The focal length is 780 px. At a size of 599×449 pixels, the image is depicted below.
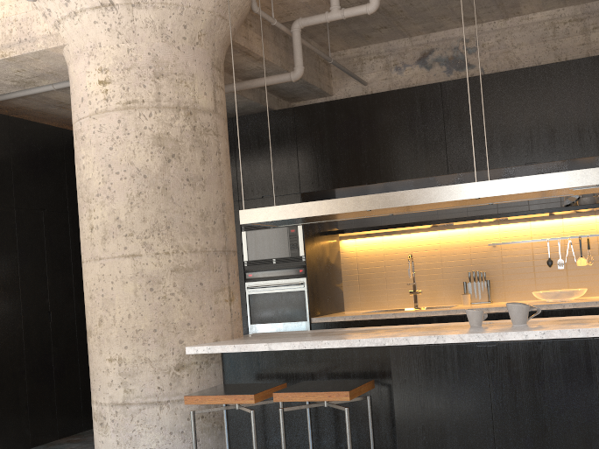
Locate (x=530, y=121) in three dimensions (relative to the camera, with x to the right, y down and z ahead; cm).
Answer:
(201, -90, 677)

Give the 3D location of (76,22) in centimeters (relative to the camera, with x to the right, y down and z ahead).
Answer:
(-145, -131, 514)

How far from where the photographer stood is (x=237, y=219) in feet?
25.7

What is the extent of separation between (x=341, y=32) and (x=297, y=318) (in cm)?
292

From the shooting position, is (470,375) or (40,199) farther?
(40,199)

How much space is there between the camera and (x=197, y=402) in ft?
14.5

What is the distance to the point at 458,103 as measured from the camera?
23.0ft

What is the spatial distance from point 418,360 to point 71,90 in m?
3.00

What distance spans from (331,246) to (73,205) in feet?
8.77

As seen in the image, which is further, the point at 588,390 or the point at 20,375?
the point at 20,375

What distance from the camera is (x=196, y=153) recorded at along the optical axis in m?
5.18

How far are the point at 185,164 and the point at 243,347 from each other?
128 centimetres

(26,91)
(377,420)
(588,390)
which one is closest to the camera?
(588,390)

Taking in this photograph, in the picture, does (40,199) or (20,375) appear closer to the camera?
(20,375)

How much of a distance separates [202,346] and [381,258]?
3.79 metres

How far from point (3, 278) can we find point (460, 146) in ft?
13.8

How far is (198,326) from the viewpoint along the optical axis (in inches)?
199

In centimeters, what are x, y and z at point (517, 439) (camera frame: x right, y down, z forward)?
(116, 114, 405)

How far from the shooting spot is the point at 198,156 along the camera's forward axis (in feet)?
17.0

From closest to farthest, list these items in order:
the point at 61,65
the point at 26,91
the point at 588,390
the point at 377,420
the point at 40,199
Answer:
the point at 588,390
the point at 377,420
the point at 61,65
the point at 26,91
the point at 40,199

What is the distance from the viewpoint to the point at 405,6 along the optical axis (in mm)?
7343

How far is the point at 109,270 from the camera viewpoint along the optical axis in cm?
505

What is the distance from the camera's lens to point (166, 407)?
492 cm
